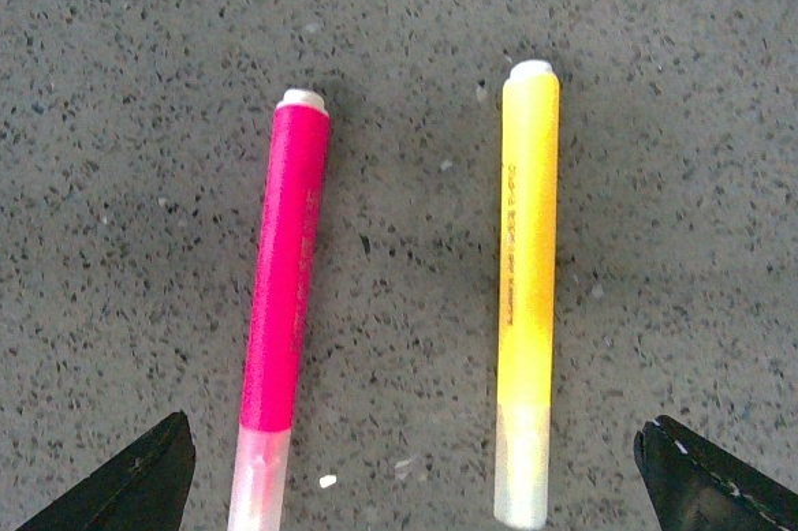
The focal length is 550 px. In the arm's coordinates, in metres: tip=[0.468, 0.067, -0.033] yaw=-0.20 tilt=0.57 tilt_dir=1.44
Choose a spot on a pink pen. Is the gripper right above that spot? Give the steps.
Pink pen: at (301, 122)
Spot straight below the gripper: (394, 394)
Gap right in the picture ≈ -0.026 m
Gap up in the picture ≈ 0.075 m
Picture right, in the arm's axes = (cos(yaw), sin(yaw)) = (cos(-0.20), sin(-0.20)) = (0.980, -0.199)
Picture up, in the arm's axes = (-sin(yaw), cos(yaw)) = (0.199, 0.980)
Move = gap right * picture right + gap up * picture up = -0.026 * (0.980, -0.199) + 0.075 * (0.199, 0.980) = (-0.011, 0.079) m
Goal = tip + move = (0.468, 0.067) + (-0.011, 0.079) = (0.457, 0.146) m
Distance to move = sqrt((-0.011)^2 + 0.079^2) = 0.080 m
Lined up (within 0.02 m)? 0.080 >= 0.02, so no
